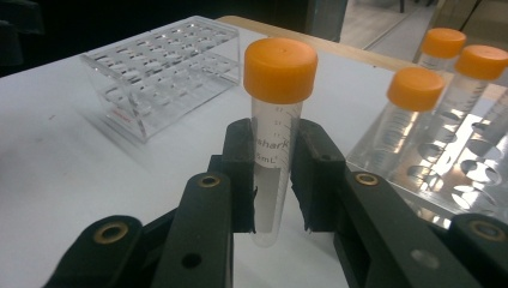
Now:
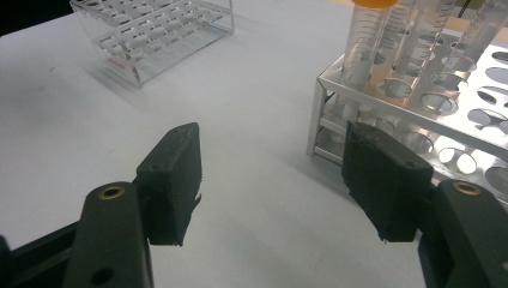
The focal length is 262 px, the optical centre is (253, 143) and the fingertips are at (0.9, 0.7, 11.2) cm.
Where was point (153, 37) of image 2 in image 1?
[161, 90]
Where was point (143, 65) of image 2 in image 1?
[150, 119]
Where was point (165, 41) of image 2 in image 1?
[174, 95]
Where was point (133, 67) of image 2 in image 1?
[139, 121]
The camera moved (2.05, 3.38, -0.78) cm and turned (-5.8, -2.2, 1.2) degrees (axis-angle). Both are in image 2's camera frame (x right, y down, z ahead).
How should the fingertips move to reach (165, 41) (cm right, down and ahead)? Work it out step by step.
Match in image 1: (174, 95)
Lens distortion: small
With the camera's turn undone = (174, 95) rotated by (5.8, 2.2, -1.2) degrees = (182, 69)
Parallax in y = 69 - 41 = 28 px
Pixels from centre = 69 - 143 = -74 px
Depth = (focal length * move down - pixels from centre * move ahead) / parallax = (262 * 3.38 - (-74) * (-0.78)) / 28 = (885.56 - 57.72) / 28 = 827.84 / 28 = 29.6 cm
Right of the camera ≈ -10.0 cm
Down from the camera ≈ -11.7 cm
Offset = (right, down, depth) - fingertips = (-10.0, -11.7, 29.6) - (0.9, 0.7, 11.2) = (-10.9, -12.4, 18.4) cm
Between the fingers? no
